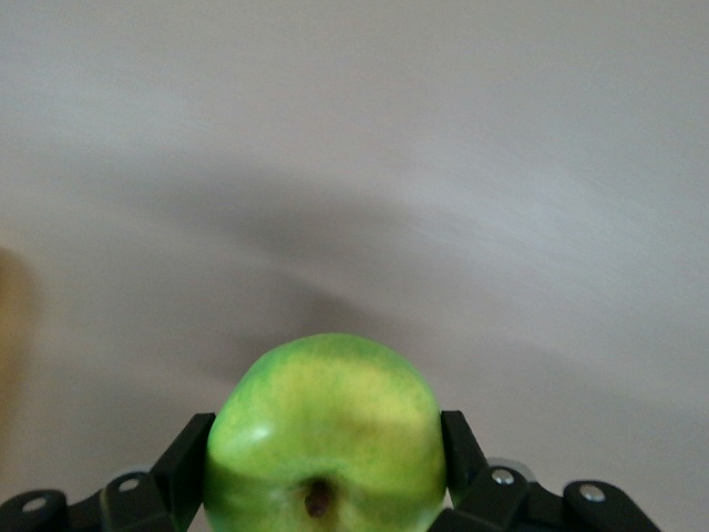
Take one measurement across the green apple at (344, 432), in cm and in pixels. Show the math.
Physical size ~ 7.1 cm
Edges: (211, 432), (440, 432)
Size in pixels = 440 - 211 = 229 px
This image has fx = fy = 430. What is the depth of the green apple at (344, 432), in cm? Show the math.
Distance from the camera = focal length * physical size / size in pixels = 430 * 7.1 / 229 = 13.3 cm
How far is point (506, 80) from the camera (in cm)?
25.1
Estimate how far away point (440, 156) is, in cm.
26.0
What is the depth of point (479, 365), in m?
0.27
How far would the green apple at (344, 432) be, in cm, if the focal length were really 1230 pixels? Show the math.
Distance from the camera = focal length * physical size / size in pixels = 1230 * 7.1 / 229 = 38.1 cm
